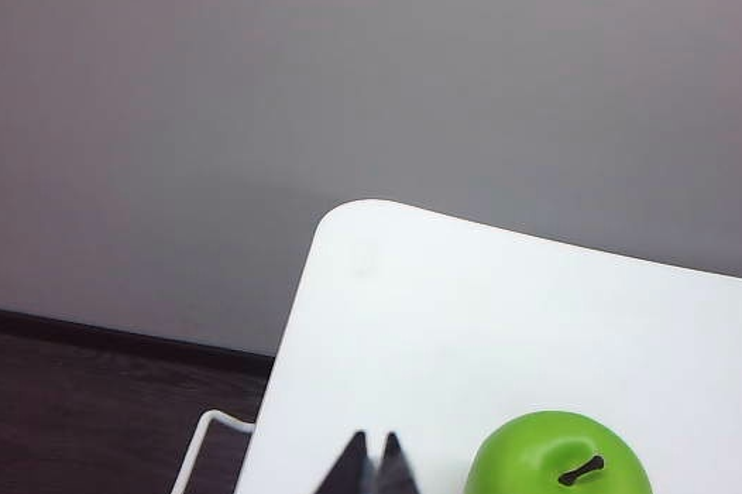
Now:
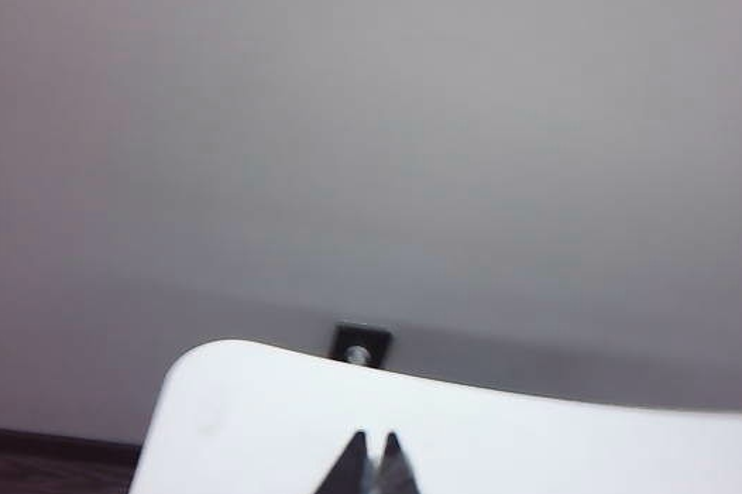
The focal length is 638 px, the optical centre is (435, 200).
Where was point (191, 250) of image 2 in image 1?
[324, 152]
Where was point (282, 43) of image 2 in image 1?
out of view
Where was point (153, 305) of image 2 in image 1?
[288, 210]
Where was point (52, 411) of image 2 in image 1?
[198, 318]
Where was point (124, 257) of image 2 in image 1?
[262, 159]
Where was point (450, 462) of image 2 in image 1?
[620, 328]
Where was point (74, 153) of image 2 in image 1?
[213, 47]
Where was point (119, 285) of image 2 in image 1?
[257, 189]
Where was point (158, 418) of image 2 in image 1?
[310, 261]
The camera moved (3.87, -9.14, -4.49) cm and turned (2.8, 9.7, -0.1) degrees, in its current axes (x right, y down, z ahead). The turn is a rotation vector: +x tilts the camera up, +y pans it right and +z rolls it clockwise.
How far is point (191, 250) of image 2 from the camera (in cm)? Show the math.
Match in image 1: (324, 152)
Lens distortion: small
Without the rotation = (324, 152) rotated by (-2.8, -9.7, 0.1) degrees = (209, 182)
Disparity in y = 182 - 250 = -68 px
Pixels from centre = 182 - 200 = -18 px
Depth = (focal length * move down - pixels from centre * move ahead) / disparity = (638 * (-9.14) - (-18) * (-4.49)) / (-68) = (-5831.32 - 80.82) / (-68) = -5912.14 / (-68) = 86.9 cm
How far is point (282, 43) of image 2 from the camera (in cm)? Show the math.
Match in image 1: out of view, so can't triangulate
Depth: about 71.8 cm
